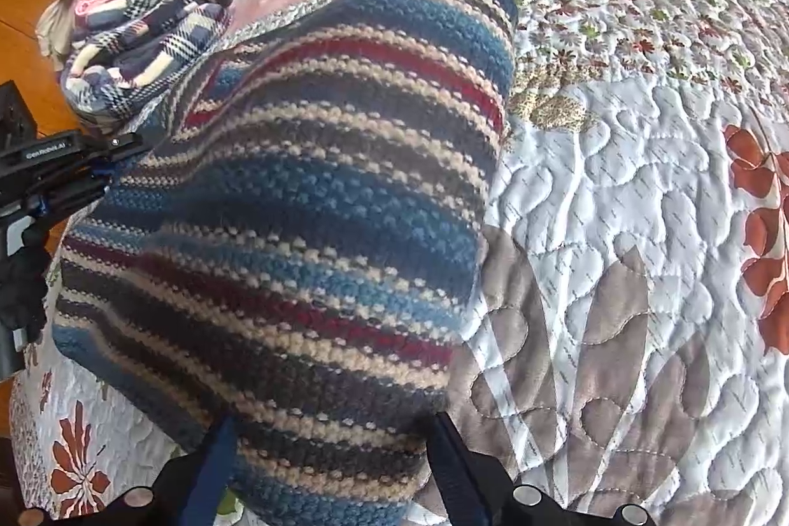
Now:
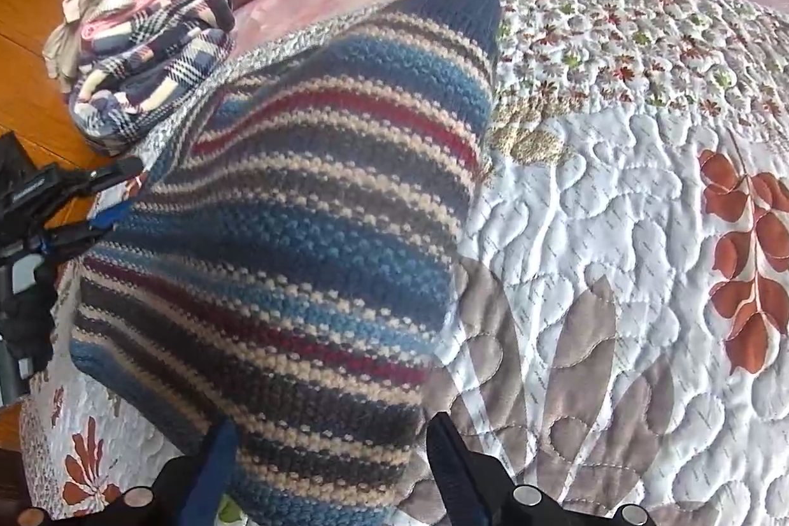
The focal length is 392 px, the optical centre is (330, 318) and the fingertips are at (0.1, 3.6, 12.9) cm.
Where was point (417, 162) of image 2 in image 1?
[447, 117]
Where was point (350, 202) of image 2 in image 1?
[377, 155]
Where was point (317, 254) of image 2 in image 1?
[341, 214]
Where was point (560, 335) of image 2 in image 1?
[590, 308]
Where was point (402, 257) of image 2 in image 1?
[435, 220]
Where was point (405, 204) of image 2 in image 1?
[437, 161]
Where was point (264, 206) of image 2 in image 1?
[274, 159]
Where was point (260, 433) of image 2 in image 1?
[269, 423]
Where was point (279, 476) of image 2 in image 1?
[292, 471]
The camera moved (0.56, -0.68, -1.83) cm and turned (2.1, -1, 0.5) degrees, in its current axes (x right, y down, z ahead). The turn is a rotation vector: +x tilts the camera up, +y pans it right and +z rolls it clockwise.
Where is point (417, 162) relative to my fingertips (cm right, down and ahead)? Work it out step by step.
Match in image 1: (447, 117)
Lens distortion: too large to triangulate
Estimated depth ≈ 13.5 cm
Right of the camera ≈ 3.2 cm
Down from the camera ≈ -5.8 cm
Offset = (right, down, depth) − fingertips = (3.2, -5.8, 13.5) − (0.1, 3.6, 12.9) = (3.1, -9.4, 0.6) cm
Would closing now pinch that exact spot? no
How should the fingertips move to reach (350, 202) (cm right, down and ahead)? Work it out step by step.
Match in image 1: (377, 155)
Lens distortion: too large to triangulate
Estimated depth ≈ 13.4 cm
Right of the camera = (x − centre x) × depth / focal length = (350 − 330) × 13.4 / 392 = 0.7 cm
Down from the camera = (y − centre y) × depth / focal length = (202 − 318) × 13.4 / 392 = -4.0 cm
Offset = (right, down, depth) − fingertips = (0.7, -4.0, 13.4) − (0.1, 3.6, 12.9) = (0.6, -7.6, 0.5) cm
Would closing now pinch that exact spot? no
